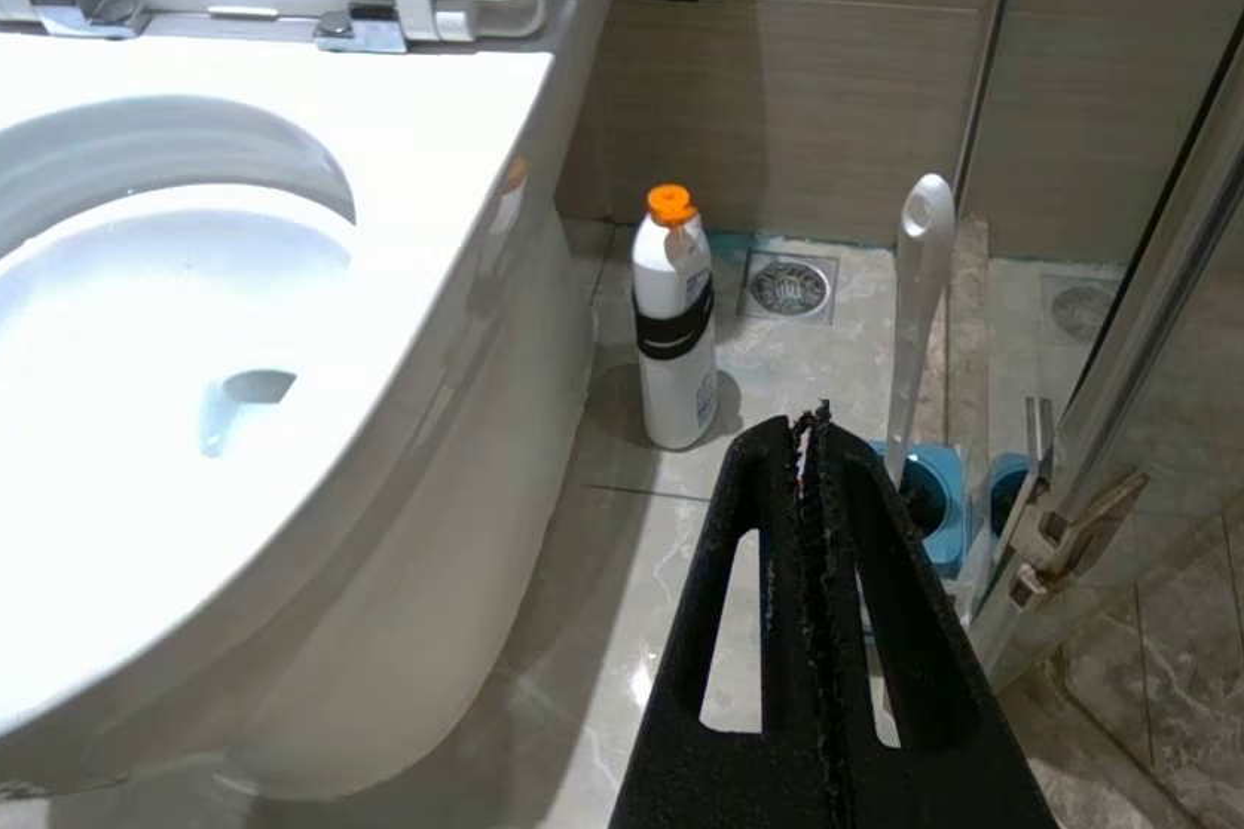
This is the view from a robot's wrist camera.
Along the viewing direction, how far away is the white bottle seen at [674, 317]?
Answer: 77.4 cm
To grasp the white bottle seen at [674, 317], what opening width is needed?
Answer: 6.6 cm
